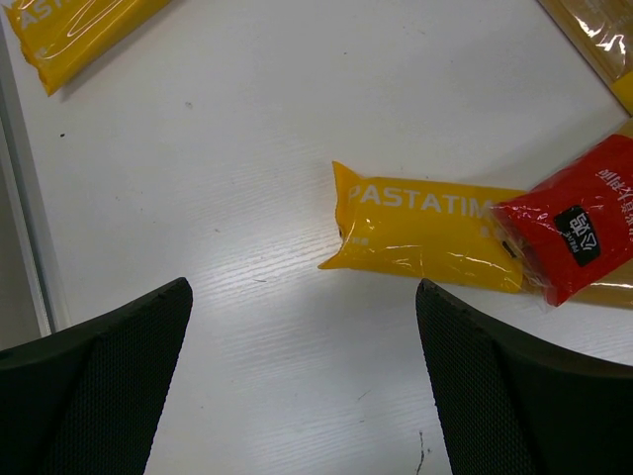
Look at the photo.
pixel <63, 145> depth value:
346 mm
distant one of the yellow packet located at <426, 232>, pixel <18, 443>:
The yellow packet located at <426, 232>
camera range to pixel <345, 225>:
296 mm
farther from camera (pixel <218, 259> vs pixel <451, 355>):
Pixel <218, 259>
